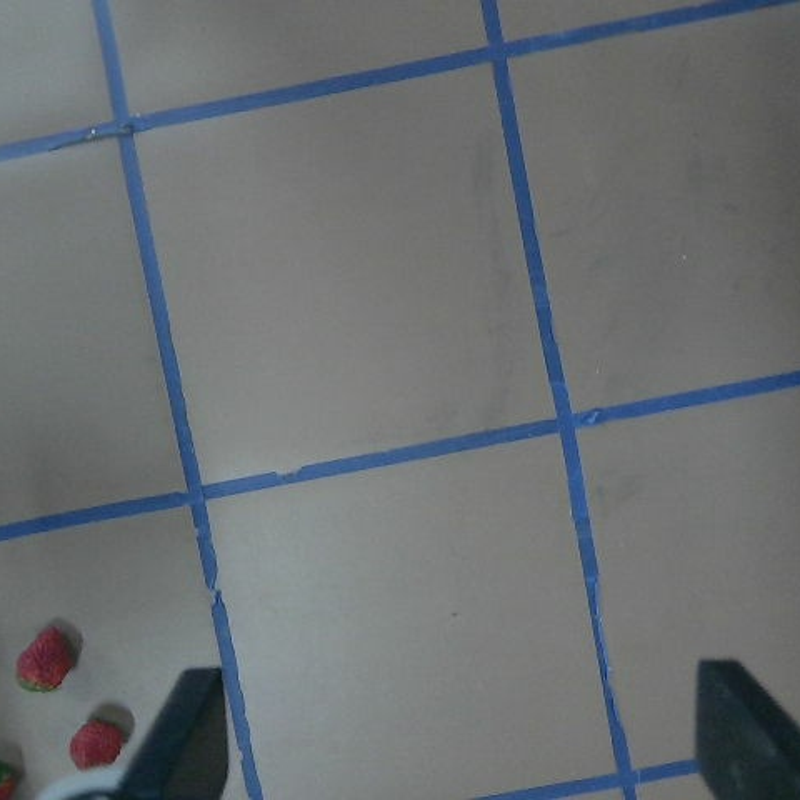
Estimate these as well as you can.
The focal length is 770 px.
jaw tips to the small red strawberry at (49, 659) forward along the gripper's axis - 30.6 cm
the small red strawberry at (49, 659) offset from gripper (L/R) - 23.2 cm left
